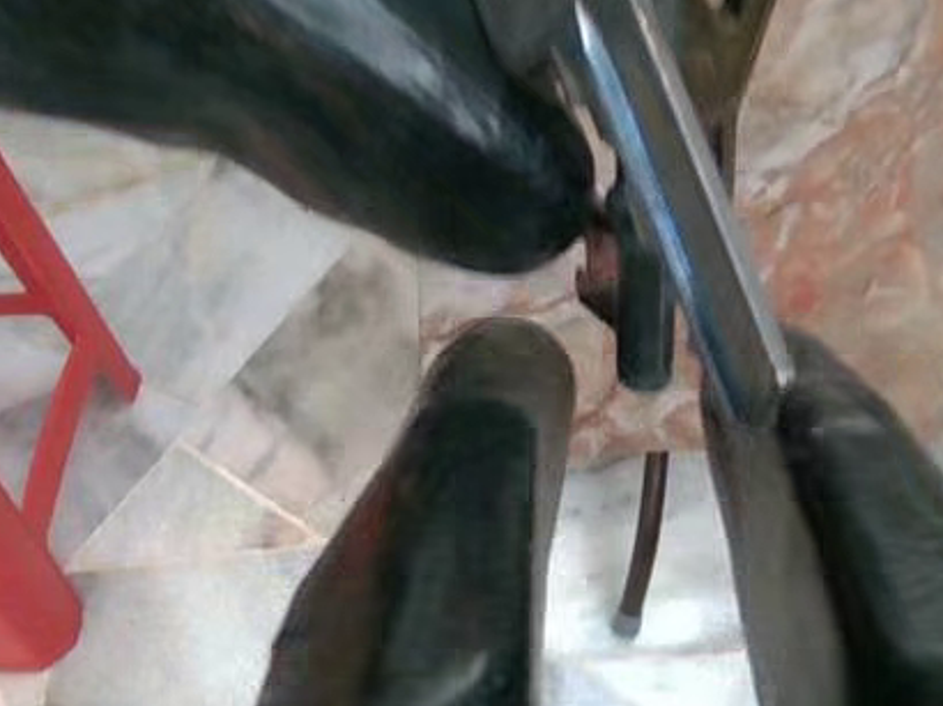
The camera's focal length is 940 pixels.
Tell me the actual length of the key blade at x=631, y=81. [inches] 1.5
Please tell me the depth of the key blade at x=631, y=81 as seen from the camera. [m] 0.073
